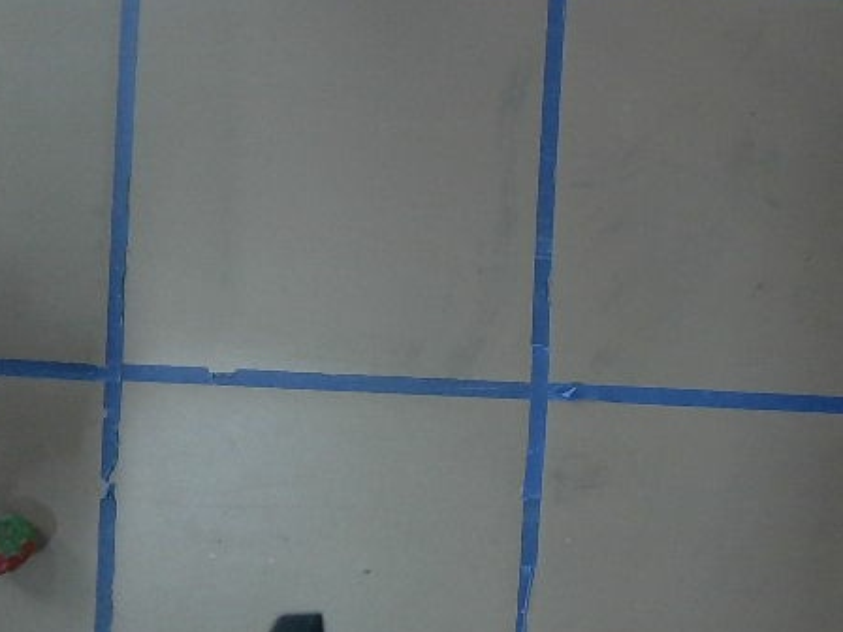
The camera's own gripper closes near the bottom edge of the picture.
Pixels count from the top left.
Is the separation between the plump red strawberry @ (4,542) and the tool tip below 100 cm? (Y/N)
Y
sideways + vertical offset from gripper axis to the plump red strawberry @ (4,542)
29.9 cm left; 10.0 cm down
